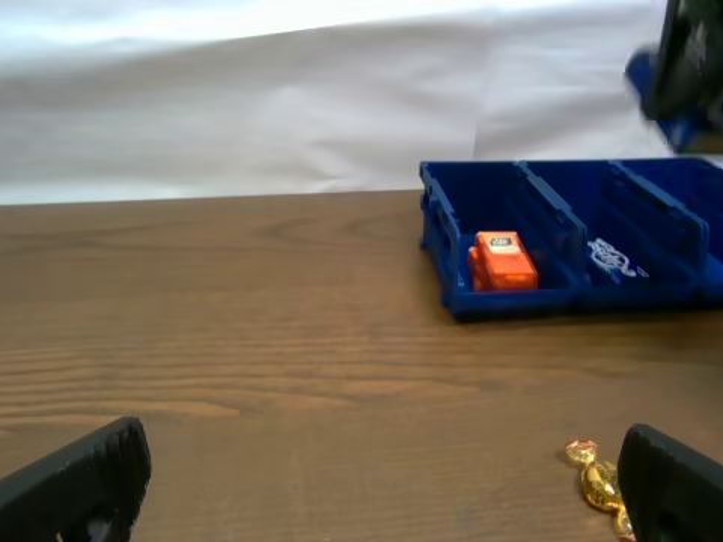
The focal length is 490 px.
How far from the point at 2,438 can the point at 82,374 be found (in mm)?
60

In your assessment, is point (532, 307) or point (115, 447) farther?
point (532, 307)

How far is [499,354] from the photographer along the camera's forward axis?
1.188 ft

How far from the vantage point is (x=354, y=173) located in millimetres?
605

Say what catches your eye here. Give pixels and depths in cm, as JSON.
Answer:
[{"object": "white backdrop", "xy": [205, 76], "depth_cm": 52.9}]

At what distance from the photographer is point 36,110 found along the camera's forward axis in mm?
533

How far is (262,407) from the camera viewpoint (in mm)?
321

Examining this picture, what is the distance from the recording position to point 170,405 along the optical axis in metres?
0.32

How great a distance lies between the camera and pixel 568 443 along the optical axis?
0.29 metres

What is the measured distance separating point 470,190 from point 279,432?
307mm

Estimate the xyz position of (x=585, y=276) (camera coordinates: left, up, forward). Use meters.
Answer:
(-0.171, -0.004, 0.368)

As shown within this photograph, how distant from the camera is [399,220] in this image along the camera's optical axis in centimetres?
55.2

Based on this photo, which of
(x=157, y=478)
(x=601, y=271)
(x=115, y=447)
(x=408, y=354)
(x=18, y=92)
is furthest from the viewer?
(x=18, y=92)

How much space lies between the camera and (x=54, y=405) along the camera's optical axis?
322 mm

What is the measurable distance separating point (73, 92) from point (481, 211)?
0.45 meters

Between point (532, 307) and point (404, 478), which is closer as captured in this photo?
point (404, 478)

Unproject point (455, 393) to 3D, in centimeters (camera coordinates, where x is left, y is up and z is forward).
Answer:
(-6.4, -8.3, 33.0)

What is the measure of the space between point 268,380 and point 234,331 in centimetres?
6.3
